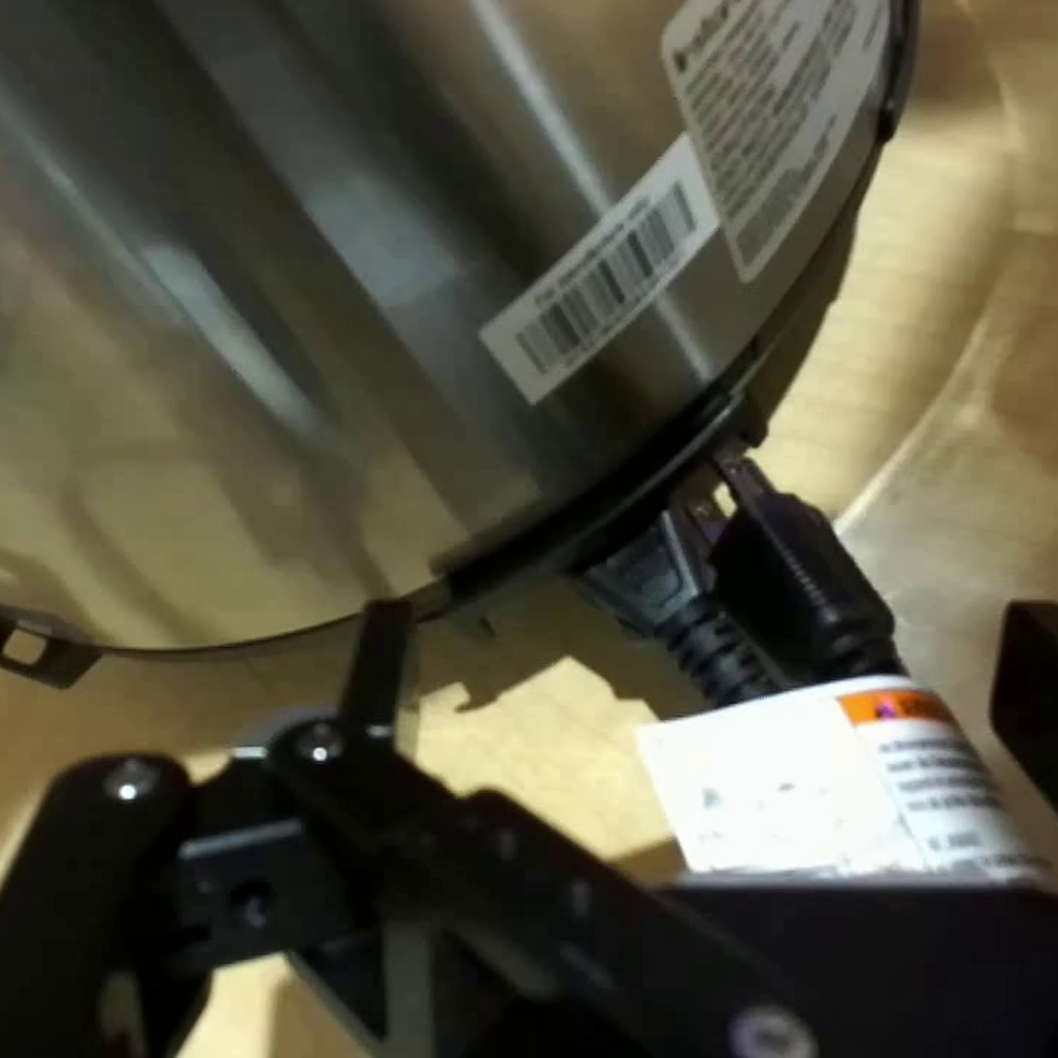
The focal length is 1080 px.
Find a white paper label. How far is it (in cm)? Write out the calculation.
Pixel: (550, 332)
Endpoints: (507, 372), (704, 181)
Size in the image = sqrt((704 - 507)^2 + (372 - 181)^2) = 274 px
Actual size: about 4.0 cm
Depth = focal length * actual size / size in the image = 1080 * 4.0 / 274 = 15.8 cm
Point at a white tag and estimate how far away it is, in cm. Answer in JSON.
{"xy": [825, 781], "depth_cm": 14.5}
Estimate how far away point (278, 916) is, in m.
0.116
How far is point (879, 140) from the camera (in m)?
0.199
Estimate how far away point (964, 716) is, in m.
0.193
